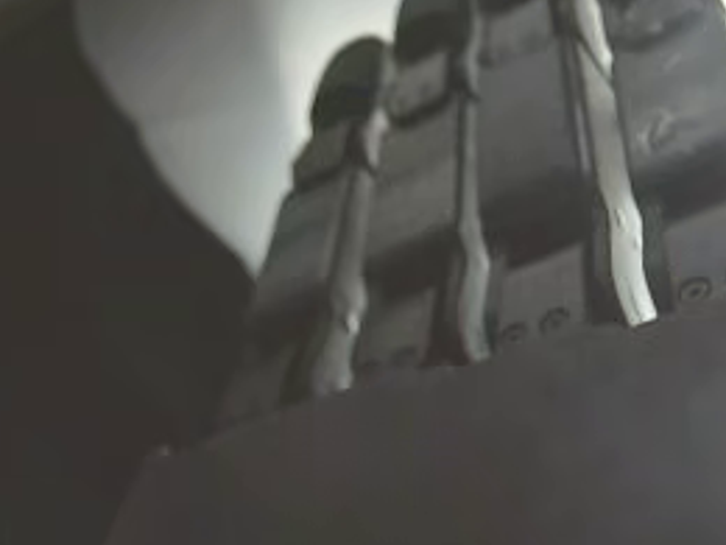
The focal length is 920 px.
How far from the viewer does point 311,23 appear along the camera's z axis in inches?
16.88

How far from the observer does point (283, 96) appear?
454 mm

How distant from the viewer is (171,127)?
19.95 inches

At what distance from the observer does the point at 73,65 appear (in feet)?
1.782

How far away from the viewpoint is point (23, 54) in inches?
22.34
